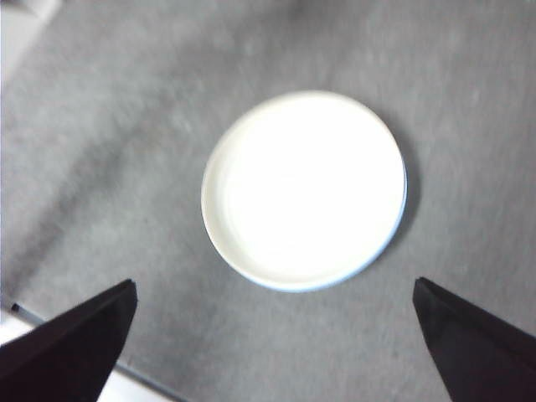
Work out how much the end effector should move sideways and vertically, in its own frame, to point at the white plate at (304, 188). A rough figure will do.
right: 3 cm / down: 6 cm
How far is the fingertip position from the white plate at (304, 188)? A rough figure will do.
approx. 27 cm
